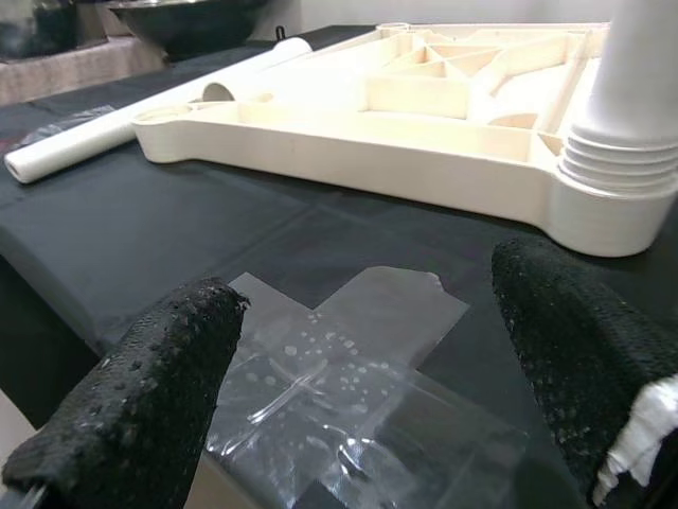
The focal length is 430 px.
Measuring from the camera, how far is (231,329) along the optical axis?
0.309ft

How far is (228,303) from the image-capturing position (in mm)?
94

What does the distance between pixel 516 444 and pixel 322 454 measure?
6.4cm

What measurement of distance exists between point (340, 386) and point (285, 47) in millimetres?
477

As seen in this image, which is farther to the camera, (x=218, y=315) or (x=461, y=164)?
(x=461, y=164)

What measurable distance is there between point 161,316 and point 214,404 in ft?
0.073

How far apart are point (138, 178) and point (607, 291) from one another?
0.356 meters

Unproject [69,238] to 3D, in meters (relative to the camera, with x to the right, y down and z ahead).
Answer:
(-0.178, -0.006, 0.281)

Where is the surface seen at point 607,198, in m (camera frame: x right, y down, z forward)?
(0.124, -0.022, 0.194)

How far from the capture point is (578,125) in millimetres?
200

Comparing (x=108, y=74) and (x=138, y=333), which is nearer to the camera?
(x=138, y=333)

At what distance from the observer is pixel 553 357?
0.244 ft

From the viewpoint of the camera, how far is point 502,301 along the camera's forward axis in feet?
0.314

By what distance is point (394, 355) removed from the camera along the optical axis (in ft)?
0.569

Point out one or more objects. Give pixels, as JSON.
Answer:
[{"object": "clear plastic wrapper", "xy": [350, 350]}]

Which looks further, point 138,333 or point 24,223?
point 24,223

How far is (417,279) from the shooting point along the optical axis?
212 millimetres

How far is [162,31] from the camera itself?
88.3 cm
